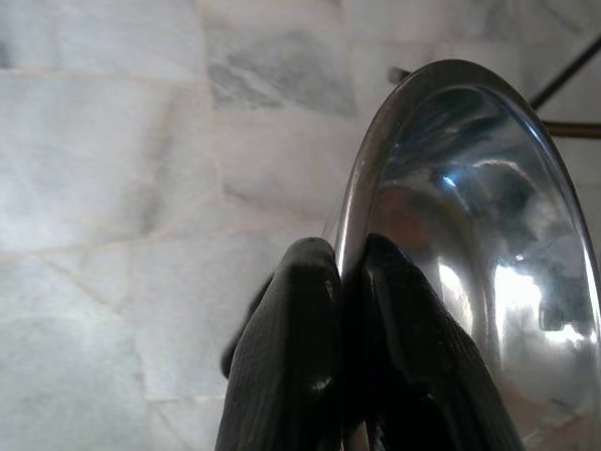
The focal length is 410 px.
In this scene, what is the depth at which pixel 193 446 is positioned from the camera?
0.617 m

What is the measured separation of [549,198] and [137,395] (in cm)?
62.4

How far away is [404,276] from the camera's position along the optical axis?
0.242 feet

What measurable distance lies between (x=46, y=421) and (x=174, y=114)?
502mm

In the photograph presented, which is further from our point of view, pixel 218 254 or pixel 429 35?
pixel 429 35

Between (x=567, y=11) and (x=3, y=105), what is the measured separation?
1.056 meters

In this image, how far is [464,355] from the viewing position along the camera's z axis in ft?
0.203

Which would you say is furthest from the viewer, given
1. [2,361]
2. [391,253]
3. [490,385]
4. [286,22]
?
[286,22]

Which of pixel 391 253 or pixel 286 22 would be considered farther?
pixel 286 22

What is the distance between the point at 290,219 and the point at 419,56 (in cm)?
41.1

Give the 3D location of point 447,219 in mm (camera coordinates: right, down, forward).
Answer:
(67, -2, 185)

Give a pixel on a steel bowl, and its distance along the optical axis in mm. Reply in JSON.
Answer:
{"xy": [488, 273], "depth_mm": 198}

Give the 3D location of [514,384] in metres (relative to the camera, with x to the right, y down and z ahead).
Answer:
(0.102, 0.075, 0.190)

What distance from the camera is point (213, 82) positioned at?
69.4cm

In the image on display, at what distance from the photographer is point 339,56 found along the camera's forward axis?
75.2cm

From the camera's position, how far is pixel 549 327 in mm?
195

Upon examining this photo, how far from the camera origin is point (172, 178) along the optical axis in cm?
66.4

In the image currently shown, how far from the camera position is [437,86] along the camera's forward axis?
0.119 metres
